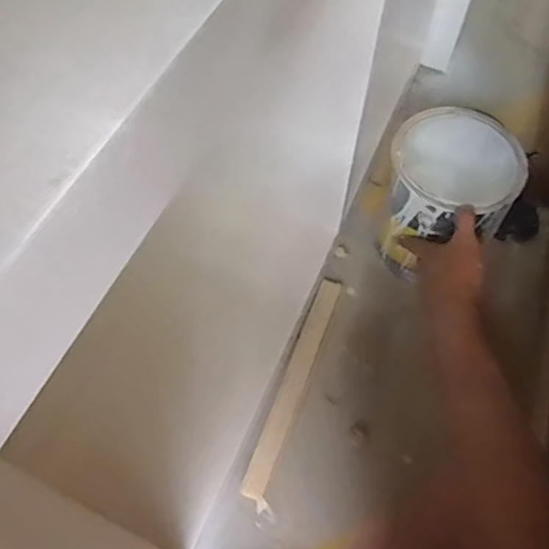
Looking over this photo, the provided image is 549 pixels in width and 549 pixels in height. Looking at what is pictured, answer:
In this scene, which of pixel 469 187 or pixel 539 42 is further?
pixel 539 42

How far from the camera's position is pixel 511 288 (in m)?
0.850

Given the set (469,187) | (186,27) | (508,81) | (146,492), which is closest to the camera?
(186,27)

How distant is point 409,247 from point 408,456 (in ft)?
0.843

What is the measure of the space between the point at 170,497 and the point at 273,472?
0.432 feet

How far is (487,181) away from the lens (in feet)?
2.616

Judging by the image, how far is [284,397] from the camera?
0.735 m

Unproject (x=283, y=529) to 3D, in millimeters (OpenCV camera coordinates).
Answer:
(11, 291, 680)

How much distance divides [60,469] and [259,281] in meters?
0.316

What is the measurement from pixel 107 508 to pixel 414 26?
0.840 meters

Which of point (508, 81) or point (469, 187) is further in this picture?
point (508, 81)

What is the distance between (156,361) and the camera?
0.676m

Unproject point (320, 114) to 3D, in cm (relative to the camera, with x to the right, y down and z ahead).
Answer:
(5.0, -17.6, 58.7)

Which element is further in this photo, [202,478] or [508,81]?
[508,81]

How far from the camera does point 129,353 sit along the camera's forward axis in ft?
2.180

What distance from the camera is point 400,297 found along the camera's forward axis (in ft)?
2.590

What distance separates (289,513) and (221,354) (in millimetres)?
198

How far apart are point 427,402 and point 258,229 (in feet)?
1.046

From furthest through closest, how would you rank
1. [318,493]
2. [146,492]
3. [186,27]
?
[318,493], [146,492], [186,27]

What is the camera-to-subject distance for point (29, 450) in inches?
24.42

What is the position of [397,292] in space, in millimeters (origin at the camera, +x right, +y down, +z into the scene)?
(176, 23, 793)

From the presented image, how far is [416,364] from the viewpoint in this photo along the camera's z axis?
76.4cm

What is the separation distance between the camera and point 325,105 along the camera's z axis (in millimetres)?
574
